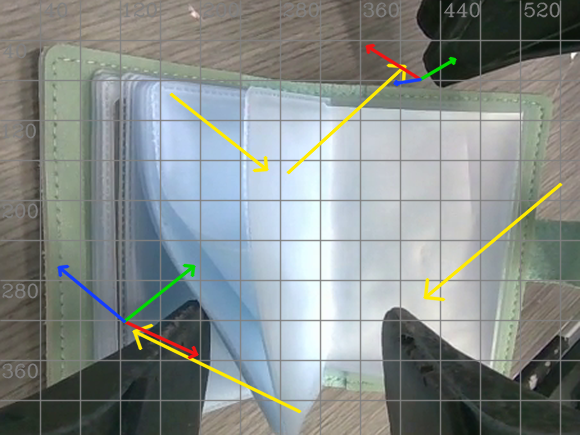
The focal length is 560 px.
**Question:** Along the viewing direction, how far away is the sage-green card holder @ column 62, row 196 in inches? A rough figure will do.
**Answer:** 5 inches

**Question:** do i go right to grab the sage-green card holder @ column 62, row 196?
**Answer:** Nope

